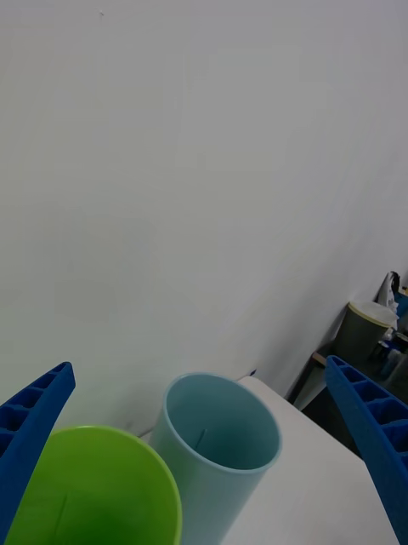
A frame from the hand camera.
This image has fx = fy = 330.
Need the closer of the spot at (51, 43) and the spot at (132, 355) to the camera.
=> the spot at (51, 43)
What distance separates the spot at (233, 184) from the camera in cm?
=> 49.4 cm
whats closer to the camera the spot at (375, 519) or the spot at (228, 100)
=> the spot at (228, 100)
